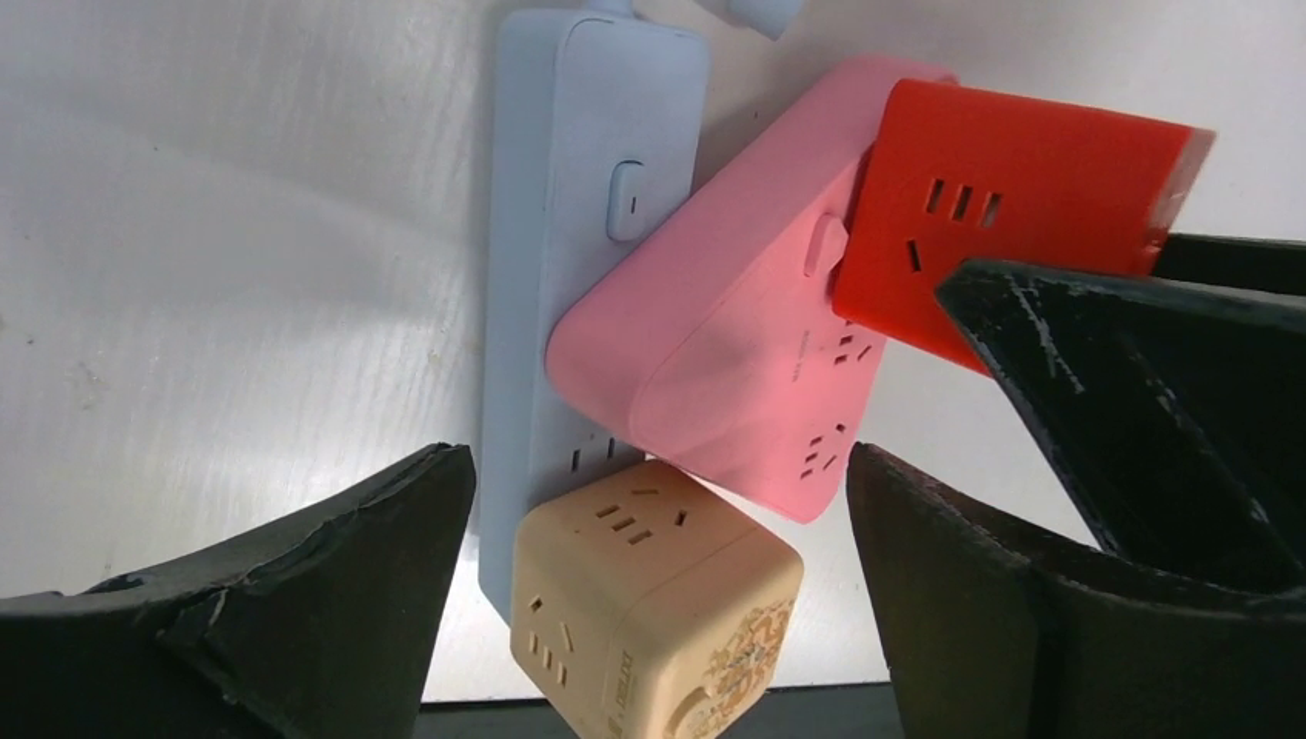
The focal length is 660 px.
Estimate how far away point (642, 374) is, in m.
0.14
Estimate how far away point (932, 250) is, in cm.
15.3
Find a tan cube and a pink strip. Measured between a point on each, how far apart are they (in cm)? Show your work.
Tan cube: pixel (655, 608), depth: about 14.9 cm
Pink strip: pixel (724, 353), depth: about 15.8 cm
Gap across the image: about 6.0 cm
Depth gap = 15.8 - 14.9 = 0.9 cm
Straight-line distance = sqrt(gap across the image^2 + depth gap^2) = sqrt(6.0^2 + 0.9^2) = 6.1 cm
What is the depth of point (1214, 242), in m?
0.16
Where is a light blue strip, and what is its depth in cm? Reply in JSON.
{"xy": [564, 231], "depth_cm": 15.3}
